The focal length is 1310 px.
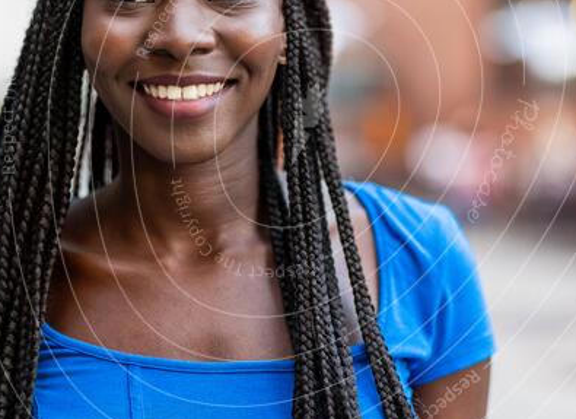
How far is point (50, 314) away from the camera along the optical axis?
1750mm

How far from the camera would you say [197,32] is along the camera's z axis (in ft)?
5.17

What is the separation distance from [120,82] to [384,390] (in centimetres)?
52

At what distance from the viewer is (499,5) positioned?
1666 cm

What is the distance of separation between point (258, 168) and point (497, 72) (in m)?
15.0

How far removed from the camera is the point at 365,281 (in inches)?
69.3

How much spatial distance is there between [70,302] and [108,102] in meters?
0.29

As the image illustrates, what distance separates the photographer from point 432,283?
1742mm

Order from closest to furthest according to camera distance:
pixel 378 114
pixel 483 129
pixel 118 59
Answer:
pixel 118 59
pixel 483 129
pixel 378 114

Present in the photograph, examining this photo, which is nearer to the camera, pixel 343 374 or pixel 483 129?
pixel 343 374

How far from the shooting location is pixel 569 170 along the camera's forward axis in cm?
1307

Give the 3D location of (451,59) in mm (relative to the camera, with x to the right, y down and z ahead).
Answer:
(2202, -2024, 17567)

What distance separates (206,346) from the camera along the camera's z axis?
5.65 ft

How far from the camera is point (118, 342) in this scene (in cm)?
172

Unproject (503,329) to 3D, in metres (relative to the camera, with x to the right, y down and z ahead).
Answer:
(1.40, 0.78, 8.52)

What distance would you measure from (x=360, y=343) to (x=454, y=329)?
13 cm

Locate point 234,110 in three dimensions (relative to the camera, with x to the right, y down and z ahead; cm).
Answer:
(-7, -13, 166)

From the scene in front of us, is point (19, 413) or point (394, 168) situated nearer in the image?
point (19, 413)

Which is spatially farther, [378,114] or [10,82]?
[378,114]

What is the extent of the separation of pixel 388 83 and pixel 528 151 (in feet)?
11.9

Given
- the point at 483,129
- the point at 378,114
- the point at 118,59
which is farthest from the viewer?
the point at 378,114

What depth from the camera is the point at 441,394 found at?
68.9 inches

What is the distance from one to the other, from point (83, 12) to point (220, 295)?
0.42 metres
